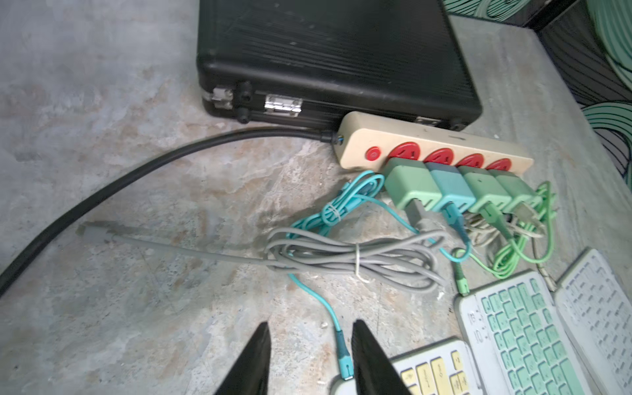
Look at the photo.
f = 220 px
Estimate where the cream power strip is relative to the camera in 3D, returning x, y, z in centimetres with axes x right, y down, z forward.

[6.2, -5.7, 21.1]

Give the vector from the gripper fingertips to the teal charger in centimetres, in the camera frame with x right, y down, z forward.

[14.0, -7.2, 13.1]

